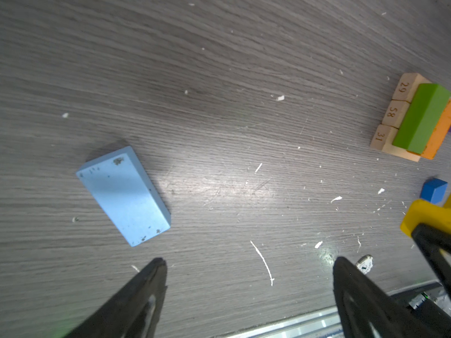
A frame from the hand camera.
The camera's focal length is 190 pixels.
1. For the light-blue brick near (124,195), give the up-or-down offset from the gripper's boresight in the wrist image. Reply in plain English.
Offset is 1.6cm up.
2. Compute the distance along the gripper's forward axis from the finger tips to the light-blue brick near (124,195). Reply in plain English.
Looks like 3.9cm.
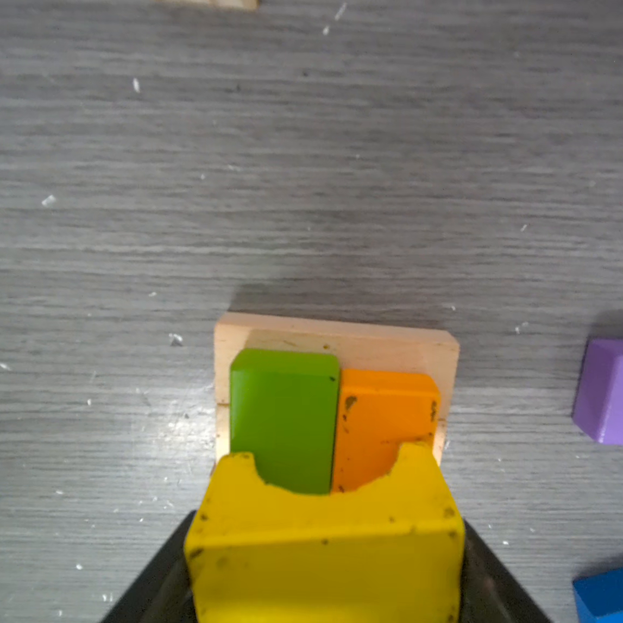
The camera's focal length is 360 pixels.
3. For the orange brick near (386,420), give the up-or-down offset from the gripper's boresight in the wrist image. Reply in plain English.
Offset is 2.0cm up.
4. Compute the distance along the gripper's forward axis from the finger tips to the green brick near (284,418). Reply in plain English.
Looks like 1.8cm.
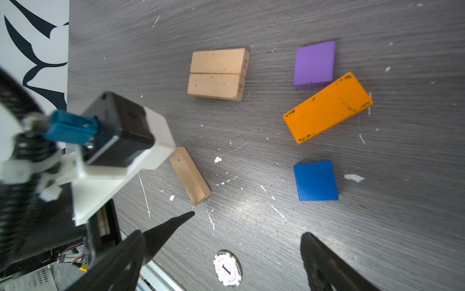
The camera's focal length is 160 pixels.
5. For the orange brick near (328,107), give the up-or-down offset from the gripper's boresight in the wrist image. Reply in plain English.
Offset is 5.5cm up.
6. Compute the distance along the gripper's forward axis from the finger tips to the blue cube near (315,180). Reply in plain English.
Looks like 4.8cm.
